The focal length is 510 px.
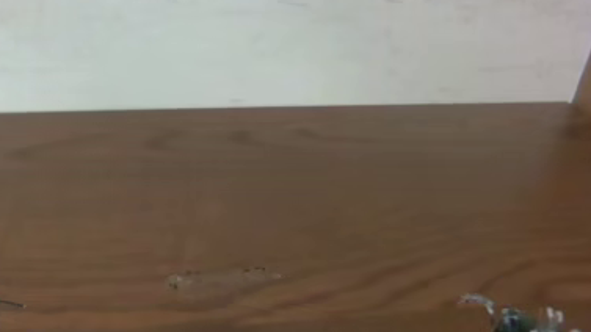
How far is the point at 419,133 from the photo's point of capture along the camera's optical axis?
24.32 inches

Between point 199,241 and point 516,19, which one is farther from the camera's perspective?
point 516,19

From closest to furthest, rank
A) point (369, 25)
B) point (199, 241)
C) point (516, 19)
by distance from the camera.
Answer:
point (199, 241)
point (369, 25)
point (516, 19)

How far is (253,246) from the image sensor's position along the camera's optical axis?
397mm

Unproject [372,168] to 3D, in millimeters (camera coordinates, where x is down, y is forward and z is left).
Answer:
(3, 531, -75)

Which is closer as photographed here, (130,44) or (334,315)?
(334,315)

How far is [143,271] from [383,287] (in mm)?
173

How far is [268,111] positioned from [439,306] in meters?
0.343

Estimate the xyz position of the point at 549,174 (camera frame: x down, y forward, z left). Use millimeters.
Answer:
(10, 559, -256)

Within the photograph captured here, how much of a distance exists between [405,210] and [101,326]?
0.279 m

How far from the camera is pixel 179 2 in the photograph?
56.1cm

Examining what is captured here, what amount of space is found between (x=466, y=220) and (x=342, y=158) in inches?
5.46

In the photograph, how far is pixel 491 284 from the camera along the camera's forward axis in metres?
0.391

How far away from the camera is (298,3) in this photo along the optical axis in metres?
0.598

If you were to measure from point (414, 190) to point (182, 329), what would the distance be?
273 millimetres

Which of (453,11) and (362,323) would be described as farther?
(453,11)

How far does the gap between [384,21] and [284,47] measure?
124 millimetres

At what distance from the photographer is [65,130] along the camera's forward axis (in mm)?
541

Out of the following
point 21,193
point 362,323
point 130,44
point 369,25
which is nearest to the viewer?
point 362,323

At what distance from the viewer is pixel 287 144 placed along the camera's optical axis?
1.837 feet

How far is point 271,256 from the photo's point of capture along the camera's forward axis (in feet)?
1.278

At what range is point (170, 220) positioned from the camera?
0.416 metres

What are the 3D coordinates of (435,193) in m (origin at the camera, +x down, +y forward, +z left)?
(0.026, 0.502, -0.129)
